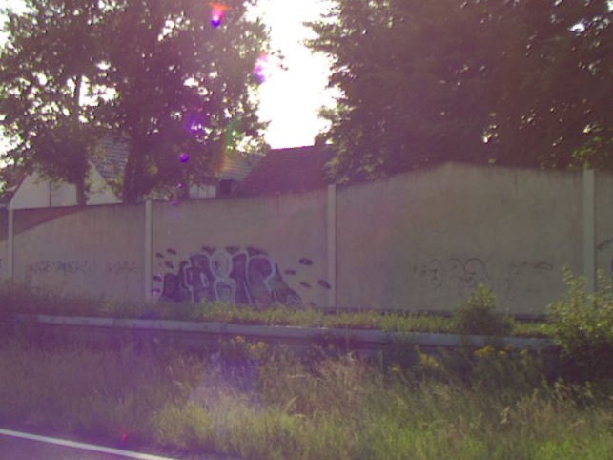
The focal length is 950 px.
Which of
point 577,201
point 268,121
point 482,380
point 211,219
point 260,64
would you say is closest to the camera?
point 482,380

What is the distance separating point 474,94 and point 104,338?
48.3 ft

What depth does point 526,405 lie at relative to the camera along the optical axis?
7.75m

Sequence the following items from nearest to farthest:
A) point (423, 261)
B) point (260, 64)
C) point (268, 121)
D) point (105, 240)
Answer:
point (423, 261), point (105, 240), point (268, 121), point (260, 64)

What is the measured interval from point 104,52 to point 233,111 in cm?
492

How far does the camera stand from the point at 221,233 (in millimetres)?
25562

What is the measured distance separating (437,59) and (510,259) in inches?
217

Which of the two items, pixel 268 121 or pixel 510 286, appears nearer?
pixel 510 286

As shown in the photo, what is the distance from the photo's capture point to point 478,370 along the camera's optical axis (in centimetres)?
883

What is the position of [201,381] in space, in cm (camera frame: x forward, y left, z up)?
(907, 101, -141)

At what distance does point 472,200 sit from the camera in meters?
22.0

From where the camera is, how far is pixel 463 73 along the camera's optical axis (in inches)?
974

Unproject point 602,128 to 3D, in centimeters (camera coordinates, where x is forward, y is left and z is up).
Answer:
(2501, -716, 244)

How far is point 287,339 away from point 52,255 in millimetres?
20427

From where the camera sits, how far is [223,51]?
34926mm

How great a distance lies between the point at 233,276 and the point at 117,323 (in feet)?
46.9

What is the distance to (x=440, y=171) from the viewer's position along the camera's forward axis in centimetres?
2236

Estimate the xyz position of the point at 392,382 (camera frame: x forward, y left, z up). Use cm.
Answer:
(881, -74, -133)

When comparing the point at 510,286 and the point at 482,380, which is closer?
the point at 482,380

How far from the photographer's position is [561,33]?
23.8m

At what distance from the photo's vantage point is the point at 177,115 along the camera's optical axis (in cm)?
3735

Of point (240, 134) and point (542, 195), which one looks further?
point (240, 134)

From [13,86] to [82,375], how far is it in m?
26.0
